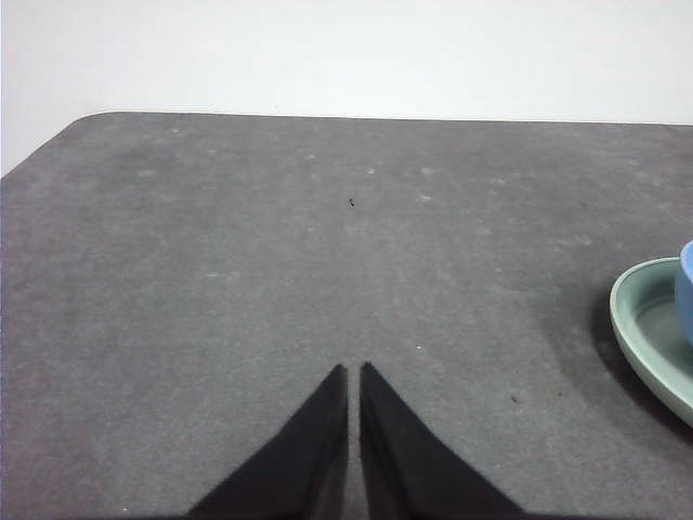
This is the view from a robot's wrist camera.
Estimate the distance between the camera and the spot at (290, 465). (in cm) About 7.8 centimetres
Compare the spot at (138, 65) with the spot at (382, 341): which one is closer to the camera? The spot at (382, 341)
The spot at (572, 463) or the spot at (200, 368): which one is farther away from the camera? The spot at (200, 368)
